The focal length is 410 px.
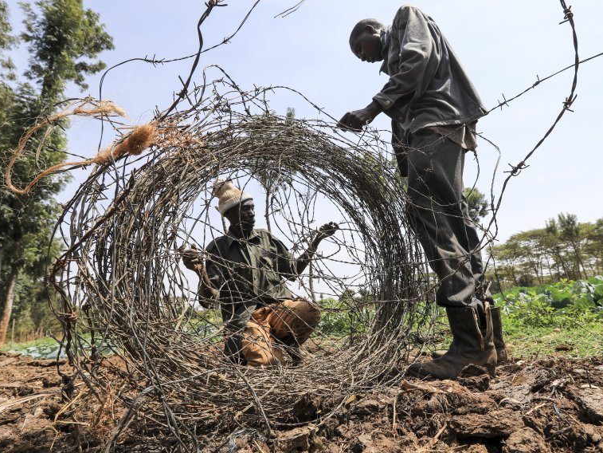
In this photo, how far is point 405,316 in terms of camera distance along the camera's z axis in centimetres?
228

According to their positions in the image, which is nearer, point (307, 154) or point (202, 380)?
point (202, 380)

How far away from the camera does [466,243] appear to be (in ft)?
7.85

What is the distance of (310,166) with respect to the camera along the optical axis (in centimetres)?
243

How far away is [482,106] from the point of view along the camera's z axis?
8.21 feet

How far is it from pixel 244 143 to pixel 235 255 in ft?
4.57

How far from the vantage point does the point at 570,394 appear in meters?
1.71

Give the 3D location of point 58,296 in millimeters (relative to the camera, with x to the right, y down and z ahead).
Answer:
(-942, 270, 1618)

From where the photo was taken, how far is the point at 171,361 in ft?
4.84

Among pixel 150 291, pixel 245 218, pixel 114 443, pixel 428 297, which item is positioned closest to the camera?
pixel 114 443

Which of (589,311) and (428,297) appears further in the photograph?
(589,311)

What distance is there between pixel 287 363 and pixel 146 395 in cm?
129

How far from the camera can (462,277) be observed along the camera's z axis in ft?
7.20

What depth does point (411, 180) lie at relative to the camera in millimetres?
2361

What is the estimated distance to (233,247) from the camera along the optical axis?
3236mm

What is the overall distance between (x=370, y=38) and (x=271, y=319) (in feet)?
6.82

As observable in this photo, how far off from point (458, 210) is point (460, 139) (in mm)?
410

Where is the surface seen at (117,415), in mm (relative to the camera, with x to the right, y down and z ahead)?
(-914, 936, 2070)

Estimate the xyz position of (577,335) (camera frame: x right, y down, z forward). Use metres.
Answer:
(2.52, 0.99, 3.73)

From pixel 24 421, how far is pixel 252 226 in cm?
185

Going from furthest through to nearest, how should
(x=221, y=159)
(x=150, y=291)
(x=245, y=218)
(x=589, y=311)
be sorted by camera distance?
(x=589, y=311) → (x=245, y=218) → (x=221, y=159) → (x=150, y=291)

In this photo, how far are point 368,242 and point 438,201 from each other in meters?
0.48

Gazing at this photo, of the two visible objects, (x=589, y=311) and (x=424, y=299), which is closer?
(x=424, y=299)
